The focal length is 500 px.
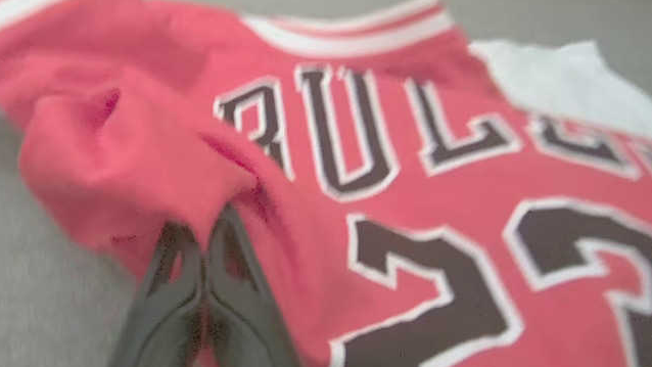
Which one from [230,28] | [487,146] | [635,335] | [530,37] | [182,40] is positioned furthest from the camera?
[530,37]

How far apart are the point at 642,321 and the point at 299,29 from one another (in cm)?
14.7

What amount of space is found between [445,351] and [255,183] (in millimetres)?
52

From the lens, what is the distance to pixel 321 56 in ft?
0.652

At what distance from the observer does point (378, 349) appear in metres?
0.105

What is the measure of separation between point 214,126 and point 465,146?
0.258ft

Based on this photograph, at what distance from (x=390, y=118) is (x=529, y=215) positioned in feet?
0.168

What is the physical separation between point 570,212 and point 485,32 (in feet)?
0.780

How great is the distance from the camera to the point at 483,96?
7.56 inches

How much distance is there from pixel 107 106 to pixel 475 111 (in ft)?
0.378

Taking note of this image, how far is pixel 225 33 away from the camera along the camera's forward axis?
204 mm

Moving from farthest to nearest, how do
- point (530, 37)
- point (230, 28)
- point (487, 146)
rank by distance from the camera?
point (530, 37) > point (230, 28) > point (487, 146)

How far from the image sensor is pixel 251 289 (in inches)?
3.23

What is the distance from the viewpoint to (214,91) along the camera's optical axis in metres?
0.182

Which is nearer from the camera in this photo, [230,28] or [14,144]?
[14,144]

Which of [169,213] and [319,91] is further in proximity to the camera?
[319,91]

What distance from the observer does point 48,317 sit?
0.138 metres

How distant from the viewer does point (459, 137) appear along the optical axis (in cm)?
16.7

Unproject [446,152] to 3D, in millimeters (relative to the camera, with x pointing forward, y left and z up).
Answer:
(162, -35, 9)

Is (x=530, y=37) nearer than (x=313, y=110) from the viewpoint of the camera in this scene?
No

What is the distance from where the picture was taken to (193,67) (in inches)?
7.20

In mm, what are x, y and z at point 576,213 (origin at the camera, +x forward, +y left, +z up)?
(146, -63, -8)

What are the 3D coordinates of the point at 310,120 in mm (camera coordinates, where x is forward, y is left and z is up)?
(172, 6, 21)
